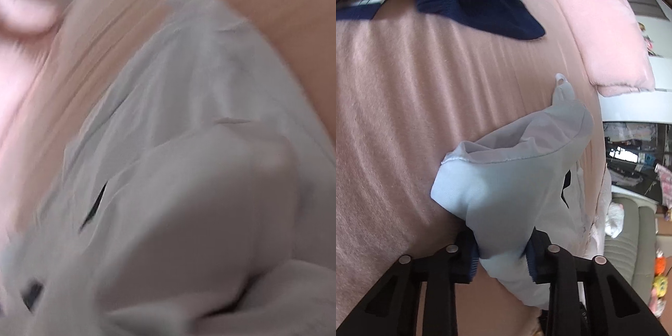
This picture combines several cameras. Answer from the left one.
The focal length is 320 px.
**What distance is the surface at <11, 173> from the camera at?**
About 52.4cm.

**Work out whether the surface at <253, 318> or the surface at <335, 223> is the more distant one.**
The surface at <335, 223> is further away.

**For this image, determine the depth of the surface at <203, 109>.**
That's 18.0cm.

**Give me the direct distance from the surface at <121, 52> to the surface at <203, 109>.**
Close to 18.6cm.

